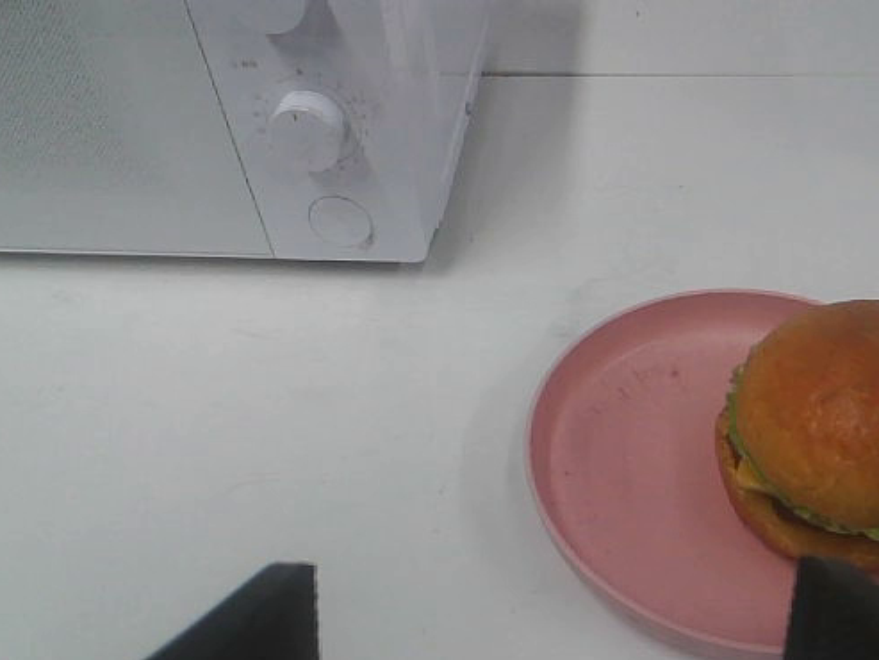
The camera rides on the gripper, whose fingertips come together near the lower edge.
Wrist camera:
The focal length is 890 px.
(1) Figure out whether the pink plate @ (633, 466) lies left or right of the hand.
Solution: Right.
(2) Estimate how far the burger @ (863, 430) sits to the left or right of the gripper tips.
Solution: 0.120 meters right.
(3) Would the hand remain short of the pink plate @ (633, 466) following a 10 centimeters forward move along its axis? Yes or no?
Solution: Yes.
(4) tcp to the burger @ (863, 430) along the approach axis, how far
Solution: 0.202 meters.
